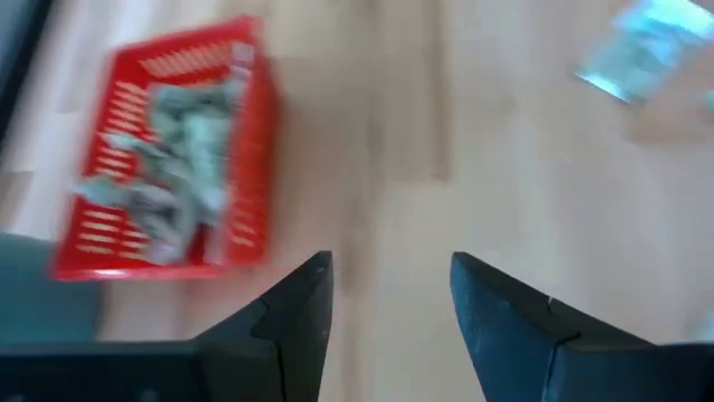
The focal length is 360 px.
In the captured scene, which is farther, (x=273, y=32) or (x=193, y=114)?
(x=273, y=32)

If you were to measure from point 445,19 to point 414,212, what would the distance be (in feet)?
0.44

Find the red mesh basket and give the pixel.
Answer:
(167, 168)

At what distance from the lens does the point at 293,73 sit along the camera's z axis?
0.855 feet

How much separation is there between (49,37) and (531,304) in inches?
19.69

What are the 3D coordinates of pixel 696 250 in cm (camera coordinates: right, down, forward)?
(15.1, 2.1, 16.1)

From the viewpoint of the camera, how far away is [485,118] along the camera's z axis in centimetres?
20.8

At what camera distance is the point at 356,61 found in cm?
24.7

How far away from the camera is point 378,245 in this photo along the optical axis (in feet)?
0.67

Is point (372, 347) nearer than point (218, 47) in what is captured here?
Yes

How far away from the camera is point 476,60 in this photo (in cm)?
22.1

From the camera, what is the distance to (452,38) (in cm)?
23.1

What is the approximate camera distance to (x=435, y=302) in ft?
0.61

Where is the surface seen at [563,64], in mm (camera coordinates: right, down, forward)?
(116, -80, 205)

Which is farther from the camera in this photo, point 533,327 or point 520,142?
point 520,142

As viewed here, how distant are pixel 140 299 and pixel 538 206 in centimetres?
25.3

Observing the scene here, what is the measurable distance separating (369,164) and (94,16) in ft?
1.13

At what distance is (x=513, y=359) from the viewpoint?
0.07m
